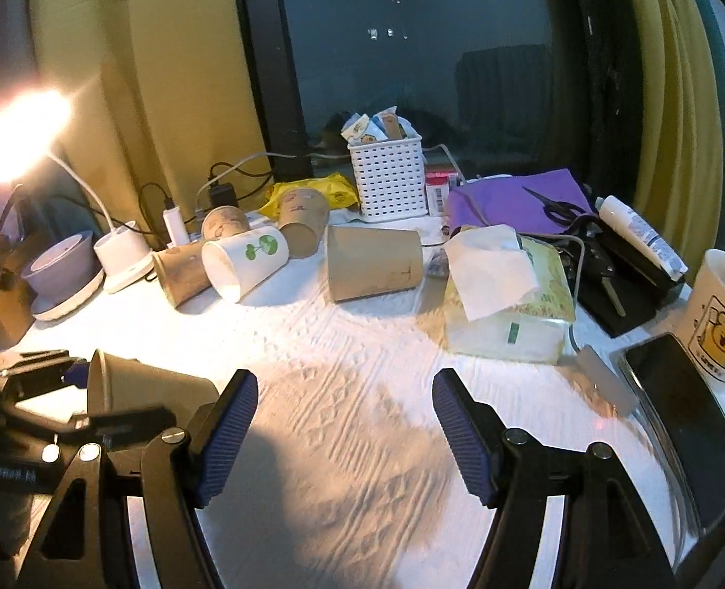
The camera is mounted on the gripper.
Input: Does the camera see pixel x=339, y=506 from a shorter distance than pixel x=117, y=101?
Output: yes
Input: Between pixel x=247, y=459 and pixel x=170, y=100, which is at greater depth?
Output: pixel x=170, y=100
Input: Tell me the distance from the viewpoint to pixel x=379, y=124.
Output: 40.4cm
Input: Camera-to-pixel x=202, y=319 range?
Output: 31.2cm
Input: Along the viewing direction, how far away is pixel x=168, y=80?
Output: 32.0cm
